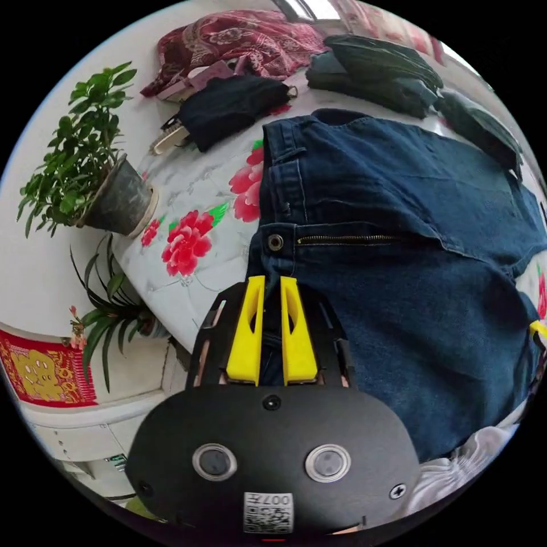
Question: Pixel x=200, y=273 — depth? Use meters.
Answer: Approximately 0.204 m.

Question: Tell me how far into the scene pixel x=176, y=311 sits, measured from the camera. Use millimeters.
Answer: Approximately 206 mm.

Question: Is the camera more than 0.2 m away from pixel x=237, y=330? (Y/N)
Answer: N.

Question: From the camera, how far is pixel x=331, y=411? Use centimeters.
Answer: Approximately 4.2 cm.

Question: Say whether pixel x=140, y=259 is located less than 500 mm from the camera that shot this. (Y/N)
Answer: Y.

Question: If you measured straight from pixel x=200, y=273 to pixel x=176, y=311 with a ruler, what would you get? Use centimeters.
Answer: Approximately 7.1 cm.

